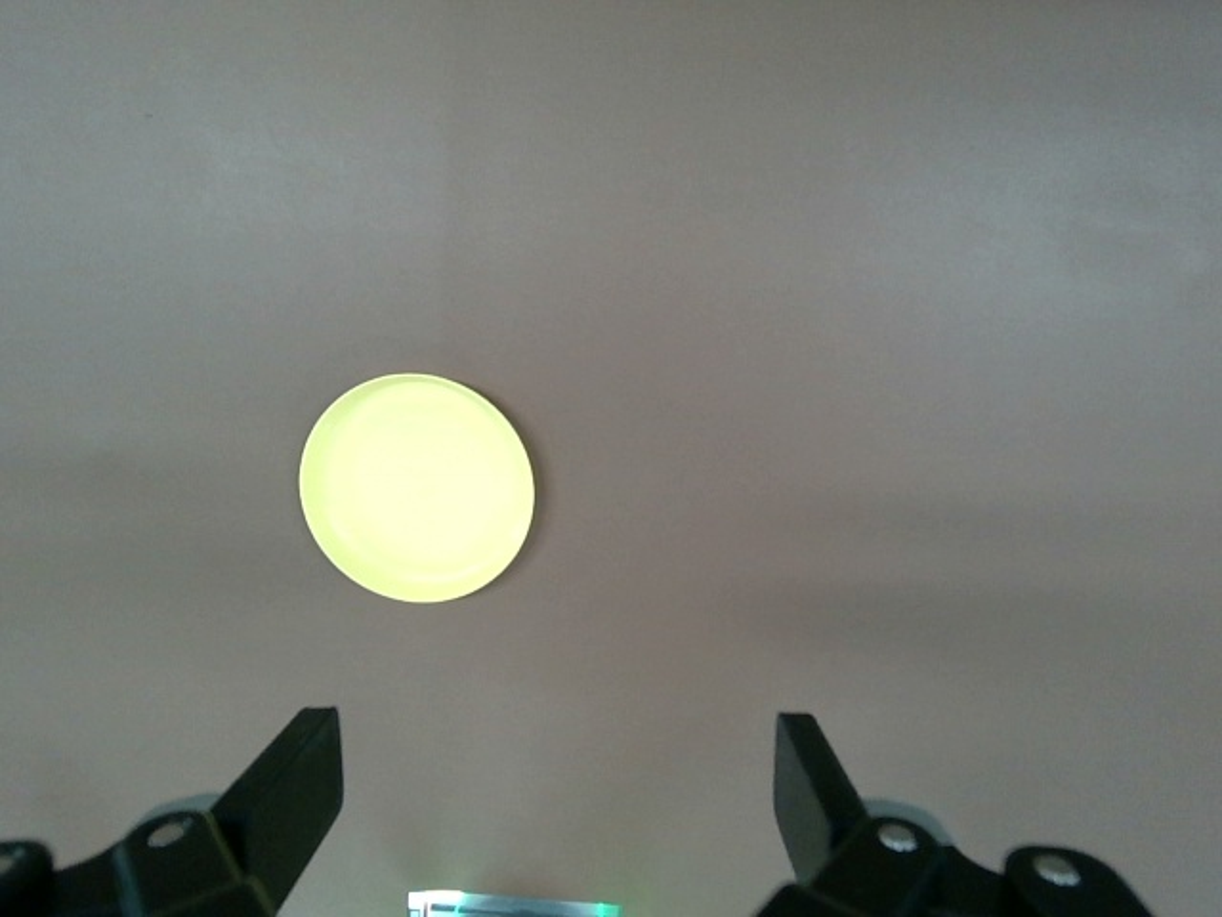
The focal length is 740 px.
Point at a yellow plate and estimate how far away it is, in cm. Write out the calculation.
Pixel: (417, 482)
Endpoints: (300, 488), (533, 488)
Size in pixels = 533 − 300 = 233 px
Real size ≈ 18.5 cm
Distance = focal length × real size / size in pixels = 740 × 18.5 / 233 = 58.8 cm
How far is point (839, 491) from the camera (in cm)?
59.2
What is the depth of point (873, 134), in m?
0.540
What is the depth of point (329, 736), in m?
0.144
